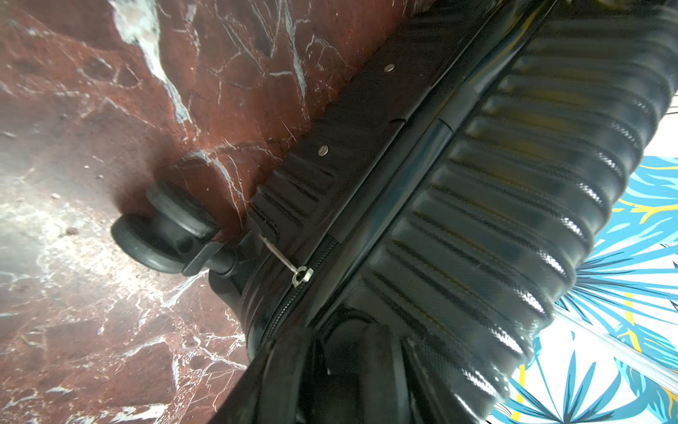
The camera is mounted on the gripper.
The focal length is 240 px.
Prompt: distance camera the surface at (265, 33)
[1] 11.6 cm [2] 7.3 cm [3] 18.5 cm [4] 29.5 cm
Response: [3]

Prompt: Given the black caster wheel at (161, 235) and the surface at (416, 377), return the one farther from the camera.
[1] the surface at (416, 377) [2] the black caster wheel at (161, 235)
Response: [2]

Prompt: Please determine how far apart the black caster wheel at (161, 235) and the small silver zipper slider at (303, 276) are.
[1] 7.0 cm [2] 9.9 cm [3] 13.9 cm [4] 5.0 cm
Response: [2]

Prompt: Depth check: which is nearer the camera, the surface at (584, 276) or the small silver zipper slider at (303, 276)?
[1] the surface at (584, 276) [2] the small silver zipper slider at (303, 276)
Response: [2]

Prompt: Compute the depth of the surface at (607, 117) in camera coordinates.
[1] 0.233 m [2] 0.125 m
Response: [2]

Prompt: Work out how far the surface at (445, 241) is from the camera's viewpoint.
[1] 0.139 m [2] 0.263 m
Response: [1]

